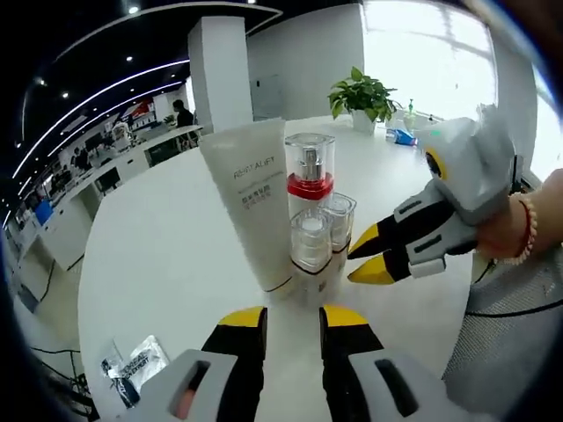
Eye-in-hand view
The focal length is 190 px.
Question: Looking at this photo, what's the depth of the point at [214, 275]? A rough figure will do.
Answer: I'd say 24 cm.

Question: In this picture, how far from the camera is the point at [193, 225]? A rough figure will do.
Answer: 33 cm.

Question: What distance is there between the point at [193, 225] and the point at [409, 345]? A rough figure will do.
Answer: roughly 40 cm

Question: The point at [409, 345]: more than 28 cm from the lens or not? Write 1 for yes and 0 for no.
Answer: 0

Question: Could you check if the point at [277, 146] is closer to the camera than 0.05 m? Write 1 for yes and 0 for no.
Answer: 0

